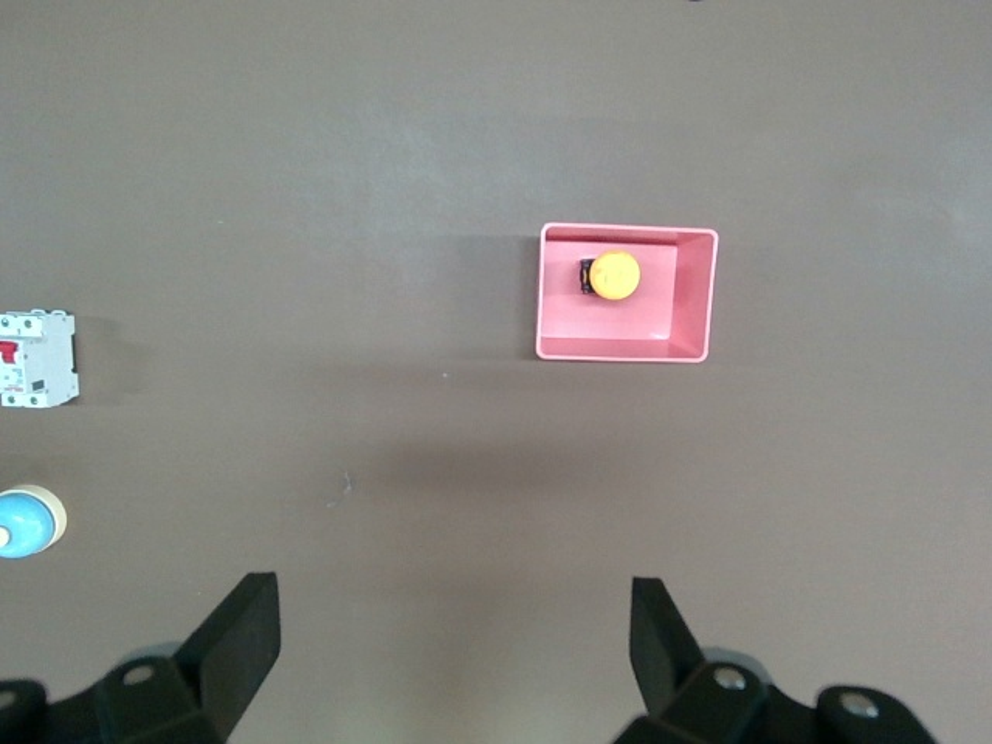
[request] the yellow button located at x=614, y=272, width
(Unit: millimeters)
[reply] 39
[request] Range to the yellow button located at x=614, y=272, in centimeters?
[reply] 46.9
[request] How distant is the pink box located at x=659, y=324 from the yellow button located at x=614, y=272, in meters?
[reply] 0.115
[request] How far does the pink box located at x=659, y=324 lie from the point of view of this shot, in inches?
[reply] 22.1
